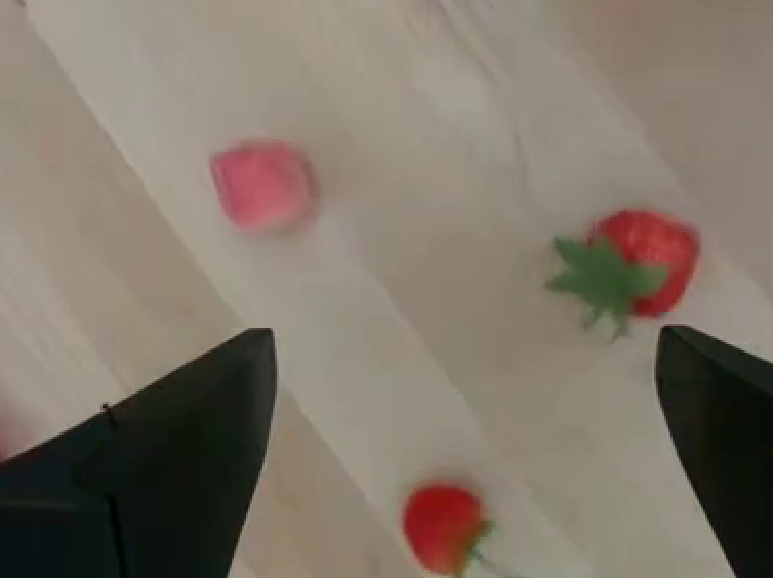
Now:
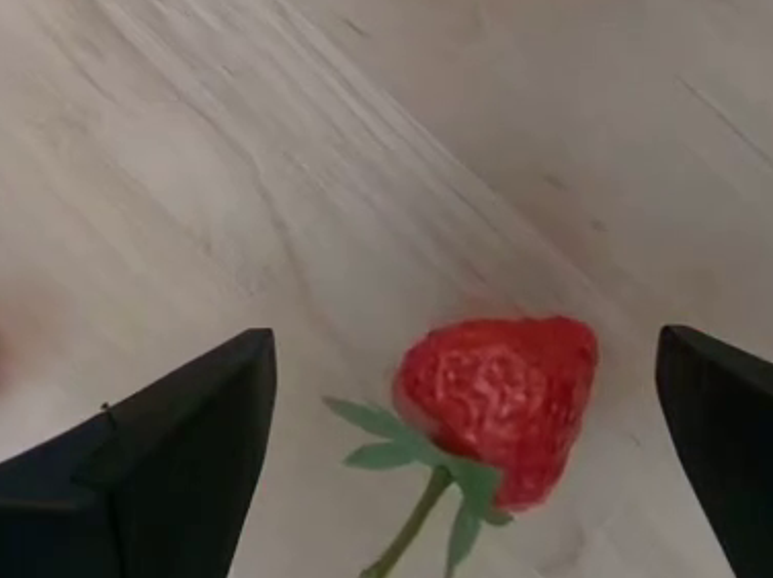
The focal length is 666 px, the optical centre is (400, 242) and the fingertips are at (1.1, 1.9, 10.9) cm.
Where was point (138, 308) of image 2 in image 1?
[416, 177]
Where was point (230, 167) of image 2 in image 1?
[493, 102]
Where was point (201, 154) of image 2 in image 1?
[477, 91]
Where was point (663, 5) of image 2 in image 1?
[771, 64]
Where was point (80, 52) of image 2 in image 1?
[414, 16]
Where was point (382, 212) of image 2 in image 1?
[582, 143]
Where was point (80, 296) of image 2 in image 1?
[380, 164]
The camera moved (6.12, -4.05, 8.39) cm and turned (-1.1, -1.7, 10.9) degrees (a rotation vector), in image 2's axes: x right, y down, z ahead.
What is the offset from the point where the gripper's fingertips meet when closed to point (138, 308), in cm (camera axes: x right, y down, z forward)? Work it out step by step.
In image 1: (416, 177)
Lens distortion: small
Without the rotation = (416, 177) rotated by (1.1, 1.7, -10.9) degrees = (422, 160)
Shift in x = 422 − 138 = 284 px
Pixels from centre = 422 − 400 = 22 px
Depth = (focal length × move right − pixels from centre × move ahead) ÷ shift = (666 × 6.12 − 22 × 8.39) ÷ 284 = (4075.92 − 184.58) ÷ 284 = 3891.34 ÷ 284 = 13.7 cm
Right of the camera = (x − centre x) × depth ÷ focal length = (138 − 400) × 13.7 ÷ 666 = -5.4 cm
Down from the camera = (y − centre y) × depth ÷ focal length = (308 − 242) × 13.7 ÷ 666 = 1.4 cm
From the fingertips = (right, down, depth) − fingertips = (-5.4, 1.4, 13.7) − (1.1, 1.9, 10.9) = (-6.5, -0.5, 2.8) cm
Would closing now pinch that exact spot? no
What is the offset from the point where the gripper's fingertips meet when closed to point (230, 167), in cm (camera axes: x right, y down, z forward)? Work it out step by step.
In image 1: (493, 102)
Lens distortion: small
Without the rotation = (493, 102) rotated by (1.1, 1.7, -10.9) degrees = (484, 71)
Shift in x = 484 − 230 = 254 px
Pixels from centre = 484 − 400 = 84 px
Depth = (focal length × move right − pixels from centre × move ahead) ÷ shift = (666 × 6.12 − 84 × 8.39) ÷ 254 = (4075.92 − 704.76) ÷ 254 = 3371.16 ÷ 254 = 13.3 cm
Right of the camera = (x − centre x) × depth ÷ focal length = (230 − 400) × 13.3 ÷ 666 = -3.4 cm
Down from the camera = (y − centre y) × depth ÷ focal length = (167 − 242) × 13.3 ÷ 666 = -1.5 cm
From the fingertips = (right, down, depth) − fingertips = (-3.4, -1.5, 13.3) − (1.1, 1.9, 10.9) = (-4.5, -3.4, 2.4) cm
Would closing now pinch that exact spot? no
